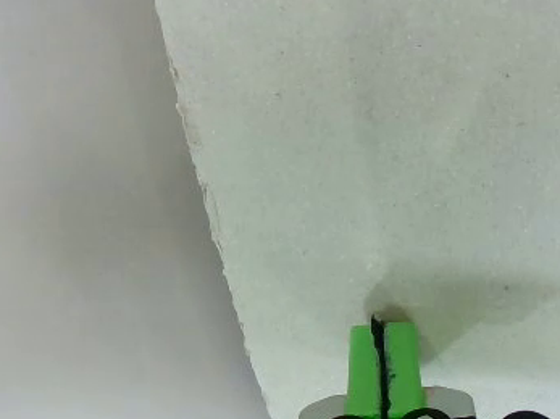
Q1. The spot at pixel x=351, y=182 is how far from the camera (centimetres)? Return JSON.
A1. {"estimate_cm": 14.0}

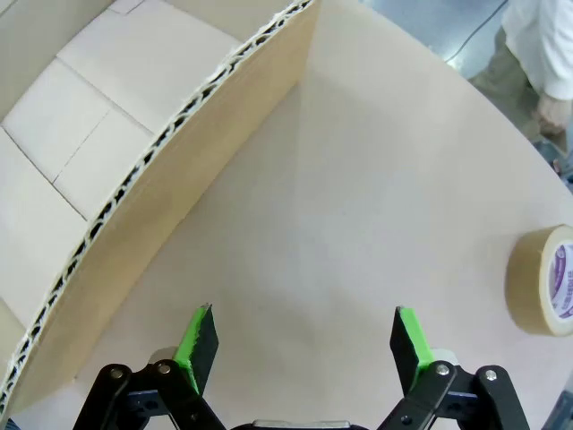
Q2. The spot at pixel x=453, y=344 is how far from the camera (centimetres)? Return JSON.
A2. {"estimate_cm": 25.7}

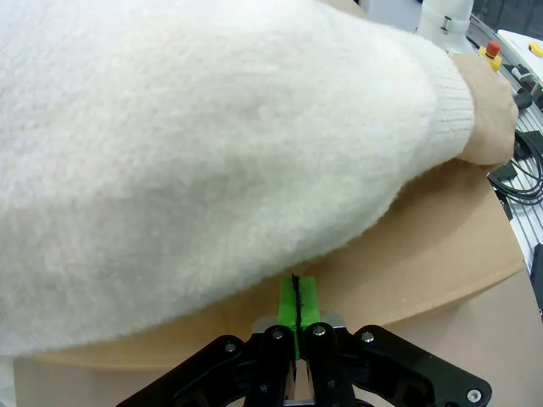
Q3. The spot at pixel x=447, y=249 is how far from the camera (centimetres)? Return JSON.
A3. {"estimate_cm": 17.4}

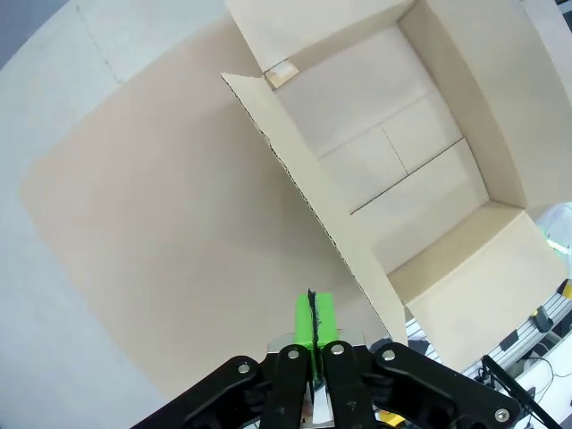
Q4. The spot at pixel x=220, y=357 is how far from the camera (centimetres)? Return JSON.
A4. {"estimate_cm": 53.6}

